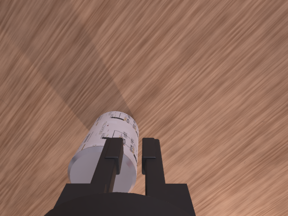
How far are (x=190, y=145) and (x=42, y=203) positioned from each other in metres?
0.301

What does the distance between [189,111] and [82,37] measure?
18.9cm

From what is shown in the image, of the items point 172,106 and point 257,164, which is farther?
point 257,164

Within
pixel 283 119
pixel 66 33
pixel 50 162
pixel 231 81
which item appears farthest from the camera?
pixel 50 162

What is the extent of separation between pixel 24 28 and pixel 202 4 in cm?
23.9

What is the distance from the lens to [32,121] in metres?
0.286

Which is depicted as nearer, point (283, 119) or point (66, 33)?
point (66, 33)

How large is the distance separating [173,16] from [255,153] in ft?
0.859

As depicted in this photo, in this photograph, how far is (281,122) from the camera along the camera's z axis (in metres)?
0.287

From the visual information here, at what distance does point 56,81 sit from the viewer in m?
0.265

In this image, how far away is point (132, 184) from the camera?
192 mm

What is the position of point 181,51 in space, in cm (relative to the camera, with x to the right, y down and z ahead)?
(5.3, -7.9, 25.1)

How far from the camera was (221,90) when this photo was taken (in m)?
0.269

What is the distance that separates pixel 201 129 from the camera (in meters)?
0.291

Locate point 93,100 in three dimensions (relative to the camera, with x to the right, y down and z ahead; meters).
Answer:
(-0.078, -0.012, 0.274)

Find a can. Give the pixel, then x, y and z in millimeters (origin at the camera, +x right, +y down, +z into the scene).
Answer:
(95, 145), at (-50, 39, 181)

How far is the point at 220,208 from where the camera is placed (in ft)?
1.143

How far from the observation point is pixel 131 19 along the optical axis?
23.7 cm
